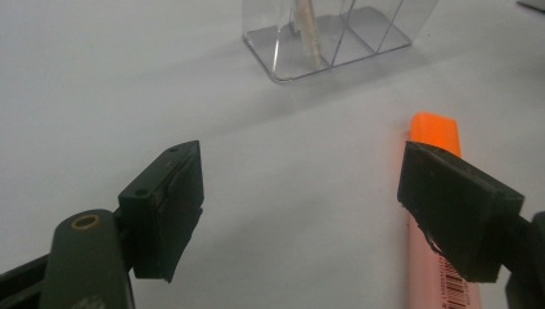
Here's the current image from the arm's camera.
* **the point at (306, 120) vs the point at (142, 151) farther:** The point at (306, 120)
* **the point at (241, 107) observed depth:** 0.17 metres
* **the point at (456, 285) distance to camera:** 0.11 metres
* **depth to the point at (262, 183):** 0.14 metres
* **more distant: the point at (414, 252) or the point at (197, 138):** The point at (197, 138)
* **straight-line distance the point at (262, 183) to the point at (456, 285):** 0.09 metres
